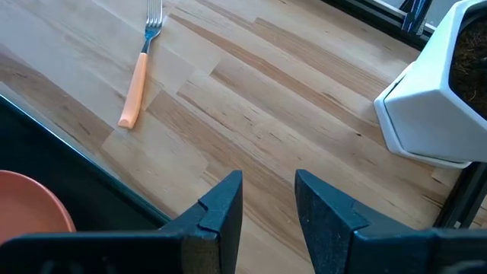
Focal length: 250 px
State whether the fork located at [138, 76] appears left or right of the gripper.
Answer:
Left!
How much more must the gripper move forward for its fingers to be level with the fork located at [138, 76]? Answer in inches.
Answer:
10.0 inches in the pointing direction.
